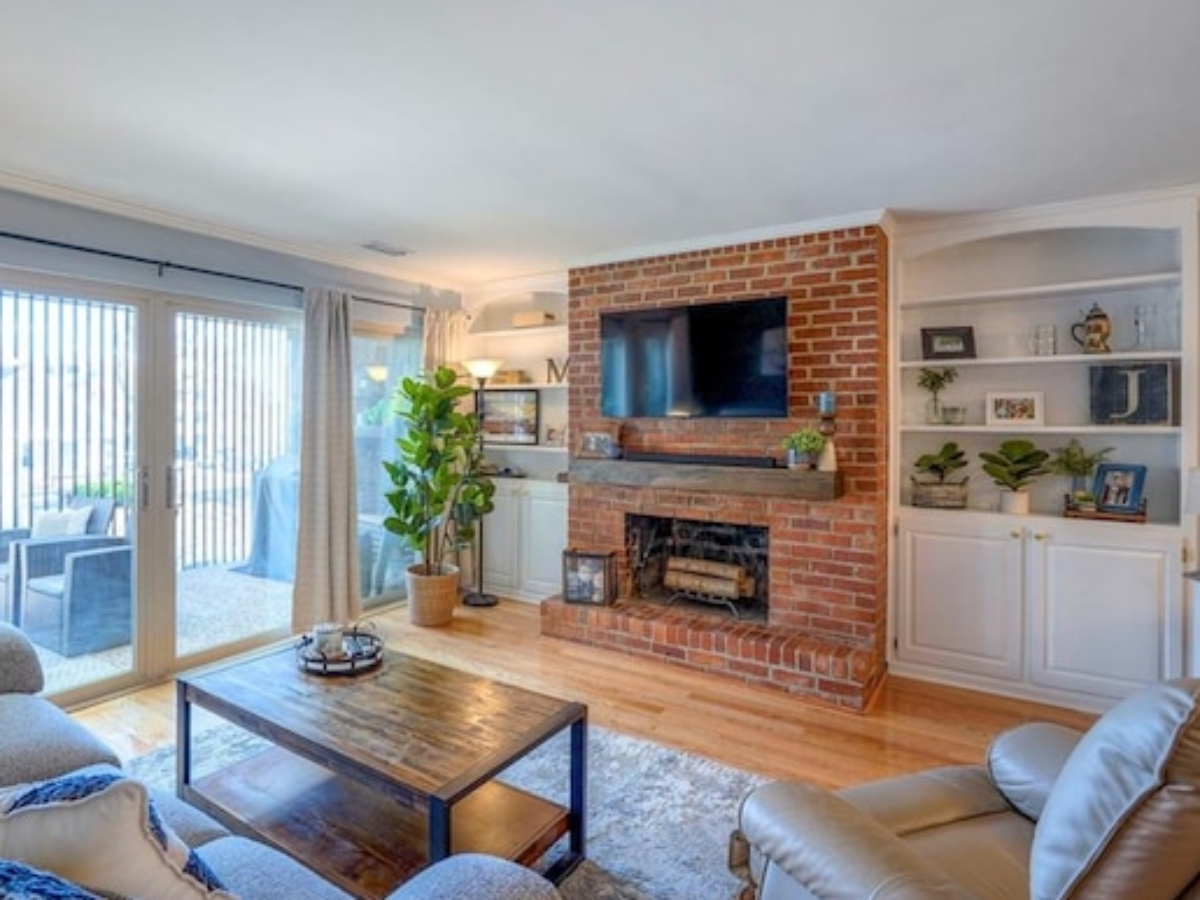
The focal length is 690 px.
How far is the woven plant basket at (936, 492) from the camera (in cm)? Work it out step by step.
Opposite edges: (910, 494), (968, 494)
Physical size ≈ 30.0 cm
Size in the image = 968 - 910 = 58 px
Depth = focal length × physical size / size in the image = 690 × 30.0 / 58 = 356.9 cm
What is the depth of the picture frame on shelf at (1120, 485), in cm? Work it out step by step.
Opposite edges: (1093, 488), (1144, 488)
Physical size ≈ 23.9 cm
Size in the image = 1144 - 1093 = 51 px
Depth = focal length × physical size / size in the image = 690 × 23.9 / 51 = 323.4 cm
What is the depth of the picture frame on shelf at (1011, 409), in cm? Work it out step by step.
Opposite edges: (985, 409), (1043, 409)
Physical size ≈ 29.9 cm
Size in the image = 1043 - 985 = 58 px
Depth = focal length × physical size / size in the image = 690 × 29.9 / 58 = 355.7 cm
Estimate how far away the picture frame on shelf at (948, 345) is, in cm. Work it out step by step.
Opposite edges: (920, 344), (975, 342)
Physical size ≈ 29.2 cm
Size in the image = √((975 - 920)² + (344 - 342)²) = 55 px
Depth = focal length × physical size / size in the image = 690 × 29.2 / 55 = 366.3 cm
